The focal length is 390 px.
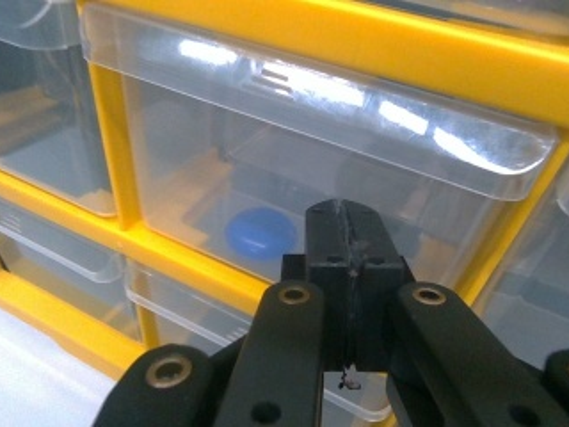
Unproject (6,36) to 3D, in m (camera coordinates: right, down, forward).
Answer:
(-0.075, -0.048, 0.107)

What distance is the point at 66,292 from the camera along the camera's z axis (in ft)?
0.744

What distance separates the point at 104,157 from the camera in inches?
5.46

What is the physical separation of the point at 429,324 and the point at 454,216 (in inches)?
1.62

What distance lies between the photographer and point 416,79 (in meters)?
0.076

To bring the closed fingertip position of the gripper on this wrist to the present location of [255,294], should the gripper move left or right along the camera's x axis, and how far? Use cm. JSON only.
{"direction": "left", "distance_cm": 2.4}

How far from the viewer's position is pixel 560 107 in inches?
2.64

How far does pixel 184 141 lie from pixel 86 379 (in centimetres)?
17.8

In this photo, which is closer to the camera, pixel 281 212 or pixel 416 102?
pixel 416 102

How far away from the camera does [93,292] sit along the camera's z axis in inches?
8.30

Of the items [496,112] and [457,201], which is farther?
[457,201]

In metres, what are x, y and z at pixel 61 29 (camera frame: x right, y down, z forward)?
(-0.060, -0.049, 0.105)

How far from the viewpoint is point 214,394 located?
0.191 ft

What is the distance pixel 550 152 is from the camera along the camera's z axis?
0.071 metres

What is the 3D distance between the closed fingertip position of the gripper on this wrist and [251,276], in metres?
0.042

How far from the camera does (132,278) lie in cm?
16.3

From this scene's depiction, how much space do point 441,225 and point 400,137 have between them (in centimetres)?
3.0

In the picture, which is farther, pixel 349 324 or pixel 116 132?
pixel 116 132

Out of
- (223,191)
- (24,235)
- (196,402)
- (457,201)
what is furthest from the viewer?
(24,235)

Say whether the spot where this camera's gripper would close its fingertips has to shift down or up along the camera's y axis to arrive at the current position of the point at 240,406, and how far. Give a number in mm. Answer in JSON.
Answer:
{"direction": "down", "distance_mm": 18}

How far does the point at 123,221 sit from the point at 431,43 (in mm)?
124

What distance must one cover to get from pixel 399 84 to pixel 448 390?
0.058 meters

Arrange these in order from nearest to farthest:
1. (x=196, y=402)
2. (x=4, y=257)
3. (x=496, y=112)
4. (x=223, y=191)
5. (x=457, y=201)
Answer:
(x=196, y=402)
(x=496, y=112)
(x=457, y=201)
(x=223, y=191)
(x=4, y=257)

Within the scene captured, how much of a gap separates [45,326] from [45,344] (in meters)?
0.020

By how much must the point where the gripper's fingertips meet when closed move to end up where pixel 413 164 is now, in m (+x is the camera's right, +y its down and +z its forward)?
(0.015, -0.017, -0.027)

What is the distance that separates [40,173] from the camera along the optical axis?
16.1 cm

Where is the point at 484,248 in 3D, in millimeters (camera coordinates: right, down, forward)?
(50, 9, 94)
